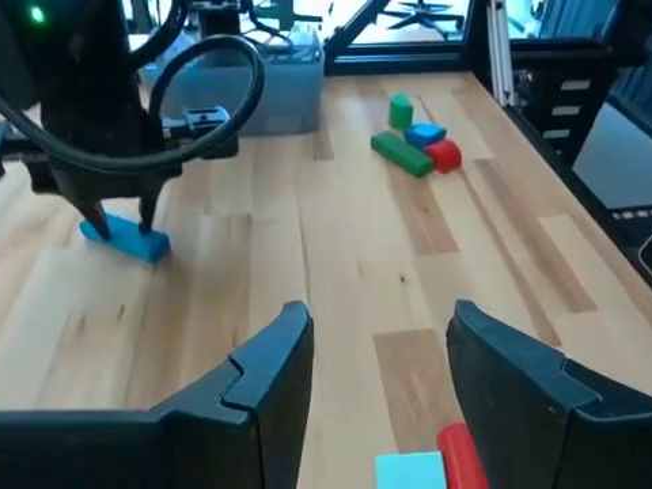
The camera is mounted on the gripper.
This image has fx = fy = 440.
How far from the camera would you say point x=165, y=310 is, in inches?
The range from the camera to point x=165, y=310 is 12.8in.
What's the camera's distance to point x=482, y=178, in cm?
Point x=482, y=178 appears at a camera distance of 44.9cm.
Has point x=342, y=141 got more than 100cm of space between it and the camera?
Nope
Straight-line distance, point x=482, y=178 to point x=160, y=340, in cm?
A string stretched from point x=482, y=178 to point x=160, y=340 would measure 33.8cm.
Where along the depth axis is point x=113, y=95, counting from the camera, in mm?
Measured from the camera, point x=113, y=95 is 254mm away.
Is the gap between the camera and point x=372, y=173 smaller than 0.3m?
Nope
